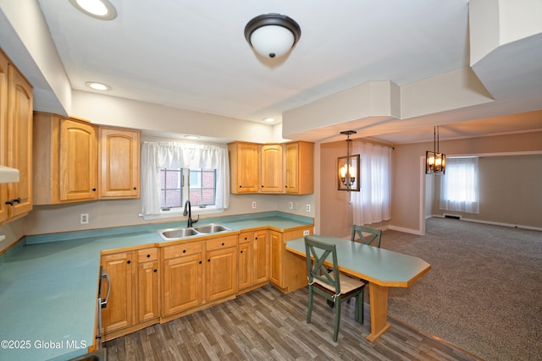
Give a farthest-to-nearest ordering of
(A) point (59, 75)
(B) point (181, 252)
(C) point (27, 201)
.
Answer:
(B) point (181, 252) > (A) point (59, 75) > (C) point (27, 201)

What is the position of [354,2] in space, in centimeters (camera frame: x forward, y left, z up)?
(115, -44, 93)

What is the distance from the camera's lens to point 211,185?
361 centimetres

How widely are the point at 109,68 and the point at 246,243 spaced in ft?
8.02

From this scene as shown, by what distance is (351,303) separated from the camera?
290cm

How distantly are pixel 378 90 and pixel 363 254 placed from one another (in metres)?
1.72

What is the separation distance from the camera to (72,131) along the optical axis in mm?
2135

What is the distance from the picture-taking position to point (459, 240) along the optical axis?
5566 mm

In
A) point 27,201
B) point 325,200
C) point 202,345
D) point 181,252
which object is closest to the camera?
point 27,201

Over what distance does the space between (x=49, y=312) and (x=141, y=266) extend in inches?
47.4

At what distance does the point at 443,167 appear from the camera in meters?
4.57

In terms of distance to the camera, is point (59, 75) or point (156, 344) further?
point (156, 344)

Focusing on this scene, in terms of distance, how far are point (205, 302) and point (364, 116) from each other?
9.16 ft

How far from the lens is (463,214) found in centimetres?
794

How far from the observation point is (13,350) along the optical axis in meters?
0.91

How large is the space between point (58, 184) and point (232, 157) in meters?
2.09

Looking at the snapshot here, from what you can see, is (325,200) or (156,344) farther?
(325,200)

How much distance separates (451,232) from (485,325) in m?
4.73

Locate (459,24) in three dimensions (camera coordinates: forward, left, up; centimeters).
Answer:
(130, -111, 92)

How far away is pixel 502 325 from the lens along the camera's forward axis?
7.89 feet

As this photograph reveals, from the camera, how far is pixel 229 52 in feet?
5.29

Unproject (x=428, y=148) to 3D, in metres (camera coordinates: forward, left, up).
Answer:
(5.82, -4.19, 0.85)

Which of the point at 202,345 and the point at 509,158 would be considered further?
the point at 509,158
